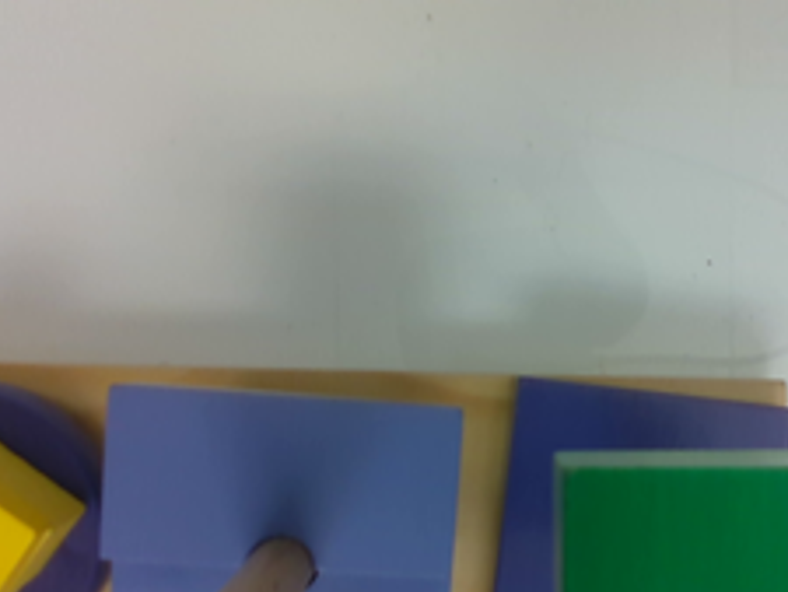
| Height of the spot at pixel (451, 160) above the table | 0.0 inches. |
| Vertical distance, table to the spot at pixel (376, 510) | 3.5 inches. |
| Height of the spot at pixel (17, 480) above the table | 2.1 inches. |
